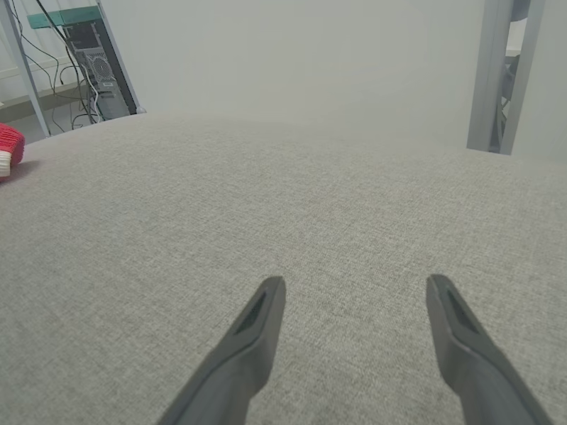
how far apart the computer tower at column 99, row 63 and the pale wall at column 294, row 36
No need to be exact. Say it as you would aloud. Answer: one hundred twenty-two centimetres
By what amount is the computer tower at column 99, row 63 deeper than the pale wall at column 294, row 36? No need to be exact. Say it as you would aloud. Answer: ninety-three centimetres
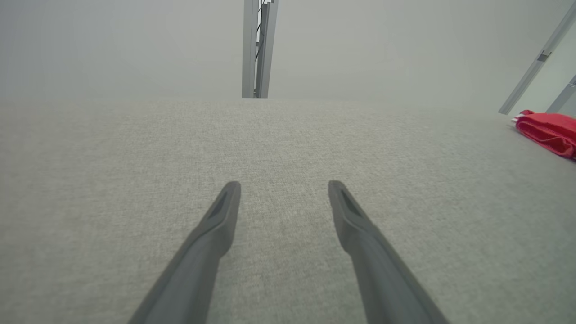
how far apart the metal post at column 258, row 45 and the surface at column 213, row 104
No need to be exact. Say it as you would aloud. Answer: thirty-four centimetres
